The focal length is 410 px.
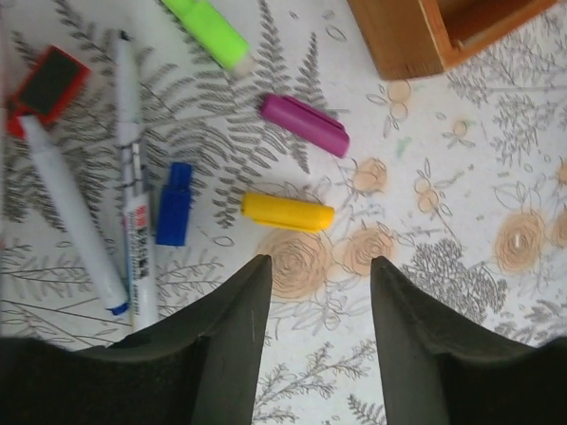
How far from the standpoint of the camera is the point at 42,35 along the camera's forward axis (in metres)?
0.153

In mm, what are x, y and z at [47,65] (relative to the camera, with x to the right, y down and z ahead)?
(-79, -49, 145)

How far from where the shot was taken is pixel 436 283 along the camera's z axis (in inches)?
9.00

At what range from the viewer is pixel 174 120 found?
17.1 centimetres

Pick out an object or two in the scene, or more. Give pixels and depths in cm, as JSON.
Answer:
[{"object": "yellow cap", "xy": [289, 212], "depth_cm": 18.4}, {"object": "blue cap", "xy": [175, 203], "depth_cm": 16.8}, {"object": "floral tablecloth", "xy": [530, 236], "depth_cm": 24.1}, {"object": "pens", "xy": [72, 213], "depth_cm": 16.7}, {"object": "red cap", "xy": [49, 83], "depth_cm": 14.7}, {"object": "neon green cap", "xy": [203, 24], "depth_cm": 15.4}]

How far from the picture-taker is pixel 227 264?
7.56 inches

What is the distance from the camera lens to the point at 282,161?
0.187 metres

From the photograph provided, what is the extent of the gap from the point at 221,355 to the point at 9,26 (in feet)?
0.468

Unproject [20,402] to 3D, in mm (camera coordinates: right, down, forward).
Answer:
(-20, 15, 33)

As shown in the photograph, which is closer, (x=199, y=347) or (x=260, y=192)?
(x=199, y=347)

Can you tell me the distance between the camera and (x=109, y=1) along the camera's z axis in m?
0.156

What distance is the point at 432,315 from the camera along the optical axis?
0.087 meters

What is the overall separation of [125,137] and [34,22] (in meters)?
0.048

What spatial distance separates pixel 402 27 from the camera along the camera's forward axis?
0.502 ft

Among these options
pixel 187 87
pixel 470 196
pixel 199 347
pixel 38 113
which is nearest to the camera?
pixel 199 347

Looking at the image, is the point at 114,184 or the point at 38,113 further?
the point at 114,184

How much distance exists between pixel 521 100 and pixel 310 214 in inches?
5.50

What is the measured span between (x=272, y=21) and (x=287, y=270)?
11.3 centimetres
